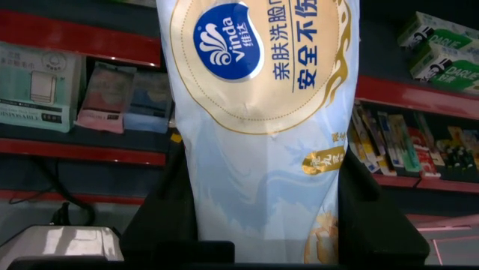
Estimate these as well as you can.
Q1. Would a 0.16 meters slot accommodate the pale pouch at [108, 90] widthwise?
A1. Yep.

Q2. So how far away from us is the pale pouch at [108, 90] in this picture? Roughly is fine.
A2. 0.70 meters, roughly.

Q3. From where this photo was taken, how far away is the wipes pack at [40, 72]? Roughly is fine.
A3. Its depth is about 0.61 meters.

Q4. The pale pouch at [108, 90] to the white-and-blue package at [147, 116], how far? Roughly is fine.
A4. About 0.14 meters.

Q5. How far does the white-and-blue package at [147, 116] lie from the point of view of this shot? Roughly is fine.
A5. Depth: 0.69 meters.

